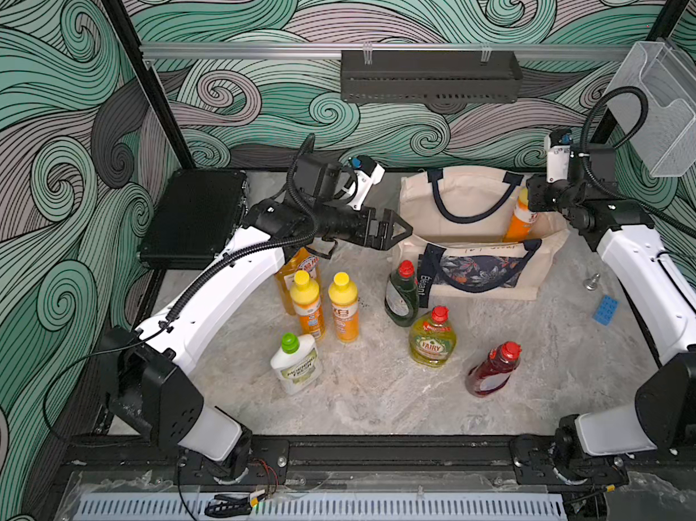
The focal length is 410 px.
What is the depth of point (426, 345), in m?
0.805
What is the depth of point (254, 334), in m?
0.912
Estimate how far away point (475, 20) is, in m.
0.933
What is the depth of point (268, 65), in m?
1.028
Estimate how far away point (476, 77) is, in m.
0.971
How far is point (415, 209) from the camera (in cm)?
95.1
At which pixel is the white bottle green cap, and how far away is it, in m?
(297, 365), 0.747 m
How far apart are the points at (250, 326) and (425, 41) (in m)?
0.773
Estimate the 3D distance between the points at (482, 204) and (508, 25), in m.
0.415
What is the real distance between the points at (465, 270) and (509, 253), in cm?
9.8
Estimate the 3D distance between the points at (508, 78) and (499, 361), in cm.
63.1
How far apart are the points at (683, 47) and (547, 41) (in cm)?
27.4
